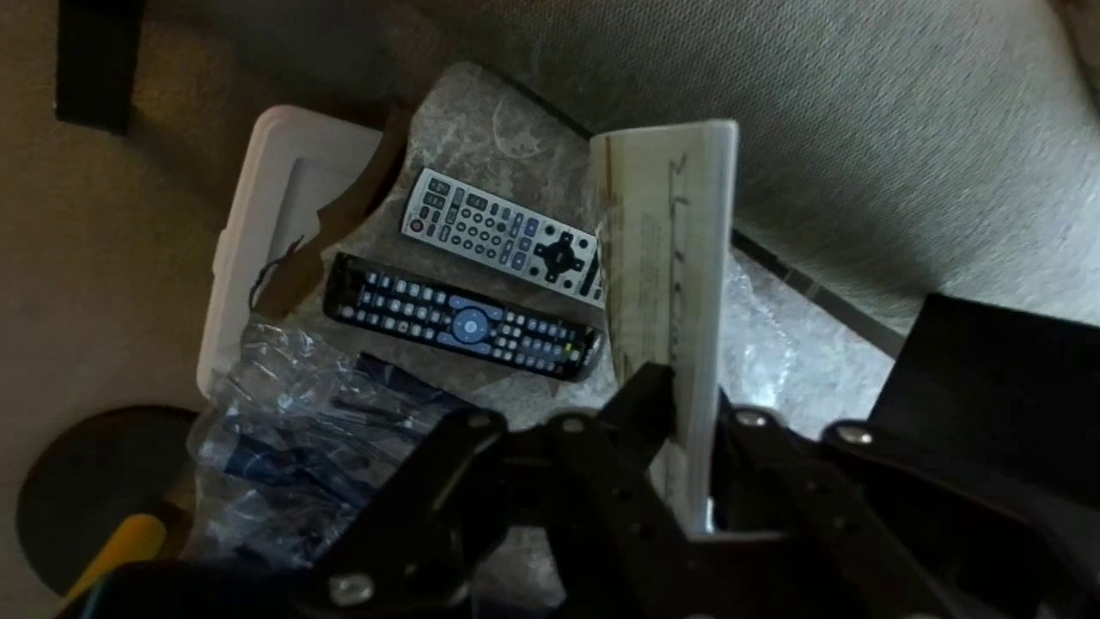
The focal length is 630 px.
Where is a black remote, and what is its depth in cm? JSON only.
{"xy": [465, 318], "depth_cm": 45.2}
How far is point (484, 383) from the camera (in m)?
0.490
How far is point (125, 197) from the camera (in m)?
0.878
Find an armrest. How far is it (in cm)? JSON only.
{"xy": [815, 104], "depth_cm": 37.2}
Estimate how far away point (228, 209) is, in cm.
91.5
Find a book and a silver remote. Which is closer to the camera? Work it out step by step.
Book: pixel (640, 259), depth ≈ 15.6 cm
Silver remote: pixel (502, 232), depth ≈ 45.6 cm
Depths: 15.6 < 45.6
Answer: book
